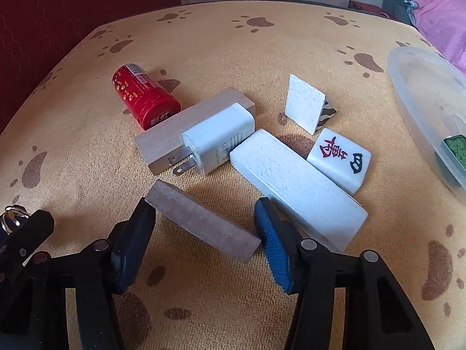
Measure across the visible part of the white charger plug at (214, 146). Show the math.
True span ≈ 3.0 cm
Edge pixels: (199, 123), (224, 162)
Span in pixels = √((224 − 199)² + (162 − 123)²) = 46 px
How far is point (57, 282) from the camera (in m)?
0.057
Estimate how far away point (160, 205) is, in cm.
10.3
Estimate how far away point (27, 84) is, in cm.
28.7
